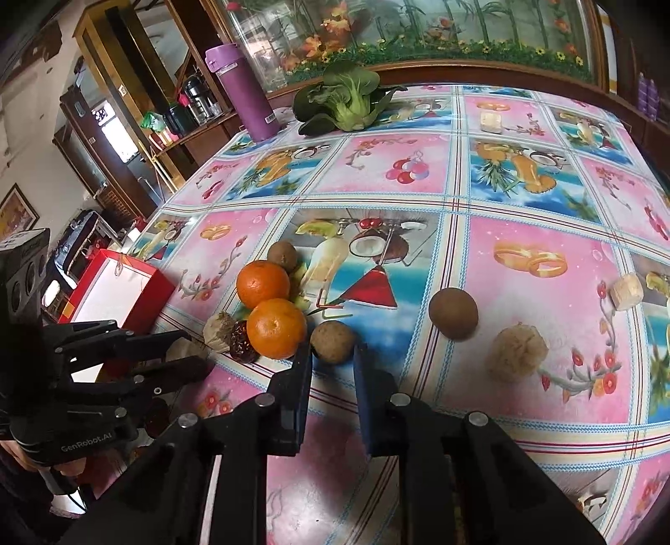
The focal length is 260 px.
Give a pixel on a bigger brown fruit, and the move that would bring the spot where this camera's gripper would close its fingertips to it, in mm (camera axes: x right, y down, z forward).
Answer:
(453, 313), offset (55, -23, -20)

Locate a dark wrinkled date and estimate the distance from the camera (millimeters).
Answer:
(242, 341), 142 millimeters

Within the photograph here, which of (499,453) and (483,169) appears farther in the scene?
(483,169)

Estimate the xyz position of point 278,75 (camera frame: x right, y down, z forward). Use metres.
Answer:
(-0.285, -1.111, 1.025)

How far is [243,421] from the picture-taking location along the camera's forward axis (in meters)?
0.067

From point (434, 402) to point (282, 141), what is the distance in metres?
0.417

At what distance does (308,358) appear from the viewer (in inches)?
4.22

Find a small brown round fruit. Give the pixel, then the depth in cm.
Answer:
(333,342), 11.8 cm

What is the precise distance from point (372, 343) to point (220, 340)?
0.298ft

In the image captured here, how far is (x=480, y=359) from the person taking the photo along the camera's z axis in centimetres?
10.7

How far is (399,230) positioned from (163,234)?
1.078ft

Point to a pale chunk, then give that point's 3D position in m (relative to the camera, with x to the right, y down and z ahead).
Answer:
(219, 330), at (-0.070, 0.029, 0.148)

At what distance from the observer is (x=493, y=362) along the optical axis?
0.099 m

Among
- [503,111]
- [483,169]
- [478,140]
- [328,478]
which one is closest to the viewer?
[328,478]

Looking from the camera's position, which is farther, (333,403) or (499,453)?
(333,403)

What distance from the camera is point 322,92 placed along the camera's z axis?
265 mm

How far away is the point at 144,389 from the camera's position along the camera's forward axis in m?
0.106

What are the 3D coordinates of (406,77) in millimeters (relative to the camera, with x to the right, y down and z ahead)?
(316, -874, 806)

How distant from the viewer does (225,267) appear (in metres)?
0.214

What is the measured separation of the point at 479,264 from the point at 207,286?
210 millimetres

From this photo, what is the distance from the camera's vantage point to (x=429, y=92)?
325mm
